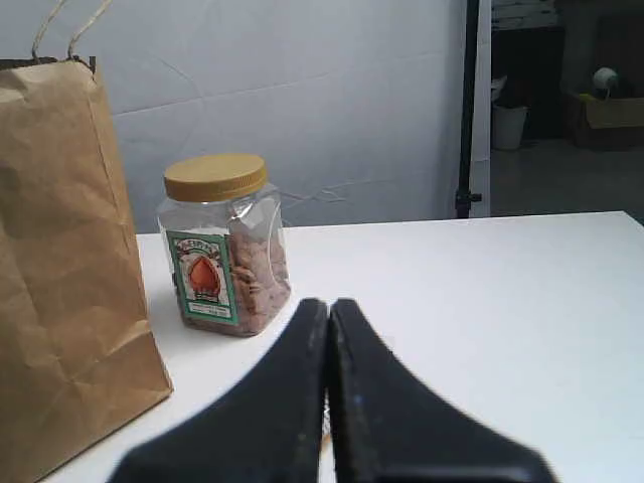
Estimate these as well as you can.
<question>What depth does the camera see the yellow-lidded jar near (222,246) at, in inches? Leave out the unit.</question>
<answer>18.4</answer>
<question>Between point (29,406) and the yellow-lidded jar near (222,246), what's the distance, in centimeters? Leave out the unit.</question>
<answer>19.5</answer>
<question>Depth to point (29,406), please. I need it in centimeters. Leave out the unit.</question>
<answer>33.1</answer>
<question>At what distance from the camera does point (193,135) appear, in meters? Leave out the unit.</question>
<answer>1.006</answer>
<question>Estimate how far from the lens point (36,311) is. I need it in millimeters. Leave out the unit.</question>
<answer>325</answer>
